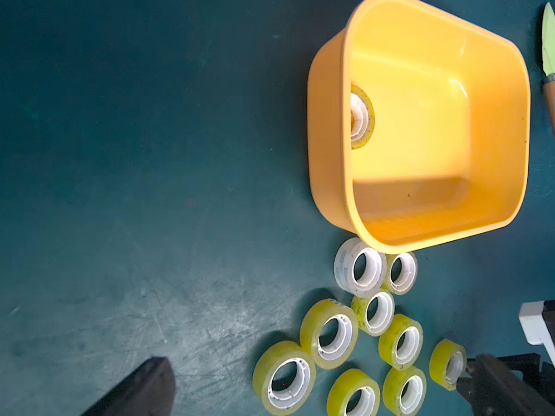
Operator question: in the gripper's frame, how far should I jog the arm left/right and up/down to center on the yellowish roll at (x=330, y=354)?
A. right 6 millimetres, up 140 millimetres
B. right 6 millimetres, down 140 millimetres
B

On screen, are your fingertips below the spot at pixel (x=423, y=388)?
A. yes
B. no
B

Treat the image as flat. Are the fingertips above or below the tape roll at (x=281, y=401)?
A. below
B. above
B

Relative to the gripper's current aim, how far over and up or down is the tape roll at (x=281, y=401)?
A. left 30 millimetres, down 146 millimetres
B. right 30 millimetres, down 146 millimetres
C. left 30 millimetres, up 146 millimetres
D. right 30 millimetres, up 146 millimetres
A

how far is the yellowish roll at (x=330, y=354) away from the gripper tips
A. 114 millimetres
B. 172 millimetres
B

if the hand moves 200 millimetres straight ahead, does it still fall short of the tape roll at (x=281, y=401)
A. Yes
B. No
B

